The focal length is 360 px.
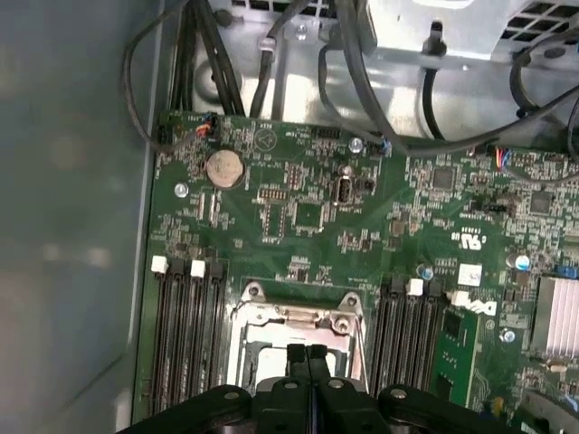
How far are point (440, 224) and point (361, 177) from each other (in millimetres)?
52

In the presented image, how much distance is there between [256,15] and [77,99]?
0.412 feet

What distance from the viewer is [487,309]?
8.09 inches

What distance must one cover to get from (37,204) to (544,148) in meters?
0.259

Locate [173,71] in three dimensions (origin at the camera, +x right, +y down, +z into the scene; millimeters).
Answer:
(-68, -89, 212)

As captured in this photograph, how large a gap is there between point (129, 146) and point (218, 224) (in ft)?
0.200

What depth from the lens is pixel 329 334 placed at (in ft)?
0.649

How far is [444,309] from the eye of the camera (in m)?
0.195

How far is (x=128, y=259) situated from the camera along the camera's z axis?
186mm

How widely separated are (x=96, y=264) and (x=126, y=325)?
2.07 inches

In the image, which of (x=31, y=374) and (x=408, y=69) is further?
(x=408, y=69)

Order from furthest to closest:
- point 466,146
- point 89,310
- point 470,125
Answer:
point 470,125
point 466,146
point 89,310

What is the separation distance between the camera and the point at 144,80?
0.181 m

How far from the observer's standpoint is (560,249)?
0.672 feet

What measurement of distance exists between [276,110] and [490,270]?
0.156m

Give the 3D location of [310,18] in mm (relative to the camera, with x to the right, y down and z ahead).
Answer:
(13, -116, 204)

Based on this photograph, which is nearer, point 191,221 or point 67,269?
point 67,269

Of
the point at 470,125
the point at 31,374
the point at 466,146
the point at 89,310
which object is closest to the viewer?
the point at 31,374

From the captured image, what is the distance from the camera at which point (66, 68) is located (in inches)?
4.69

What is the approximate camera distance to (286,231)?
0.203 metres

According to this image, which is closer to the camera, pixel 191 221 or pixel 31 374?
pixel 31 374

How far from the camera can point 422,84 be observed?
8.37 inches

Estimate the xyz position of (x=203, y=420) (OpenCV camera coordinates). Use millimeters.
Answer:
(-22, 52, 92)
